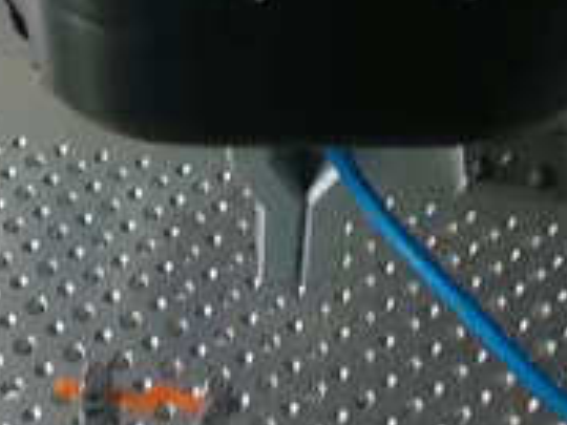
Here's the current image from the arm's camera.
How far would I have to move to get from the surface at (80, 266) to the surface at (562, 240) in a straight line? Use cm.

22.8

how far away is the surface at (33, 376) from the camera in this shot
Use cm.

37.5

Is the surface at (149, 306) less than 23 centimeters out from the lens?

No

